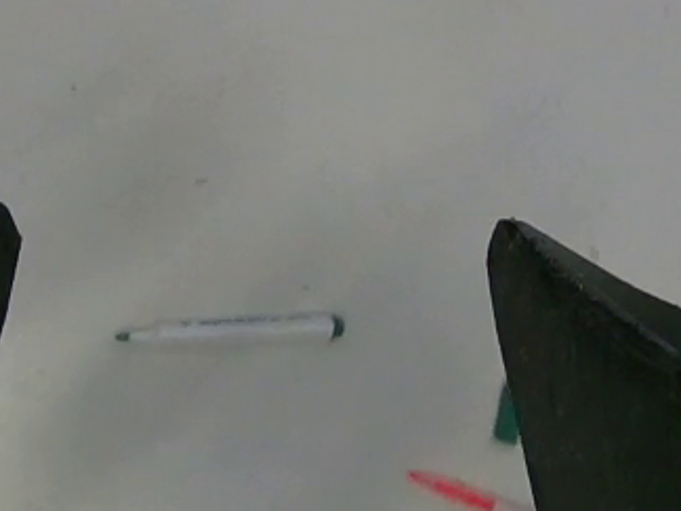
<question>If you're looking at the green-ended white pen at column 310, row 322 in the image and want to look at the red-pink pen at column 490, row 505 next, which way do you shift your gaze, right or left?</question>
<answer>right</answer>
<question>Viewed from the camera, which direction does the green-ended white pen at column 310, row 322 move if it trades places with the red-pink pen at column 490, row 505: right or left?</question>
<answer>right</answer>
